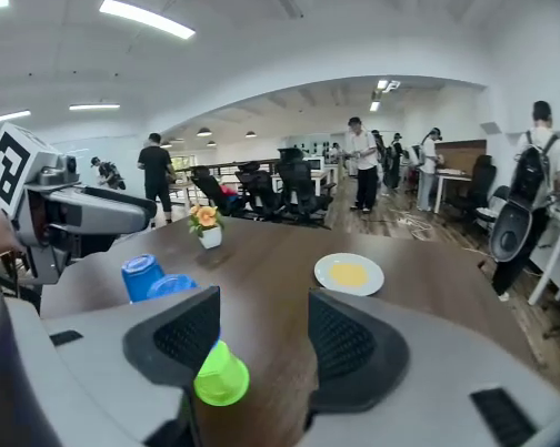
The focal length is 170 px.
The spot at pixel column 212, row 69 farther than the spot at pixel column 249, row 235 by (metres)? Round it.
1.7m
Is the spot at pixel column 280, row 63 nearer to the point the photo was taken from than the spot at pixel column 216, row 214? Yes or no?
no
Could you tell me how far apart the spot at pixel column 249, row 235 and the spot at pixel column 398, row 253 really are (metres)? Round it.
0.5m
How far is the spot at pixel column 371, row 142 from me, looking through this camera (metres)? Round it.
2.4m
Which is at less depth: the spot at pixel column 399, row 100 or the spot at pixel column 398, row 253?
the spot at pixel column 398, row 253
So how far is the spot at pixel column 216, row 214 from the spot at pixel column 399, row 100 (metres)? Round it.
5.9m
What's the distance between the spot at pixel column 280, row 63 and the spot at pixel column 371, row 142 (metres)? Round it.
1.9m
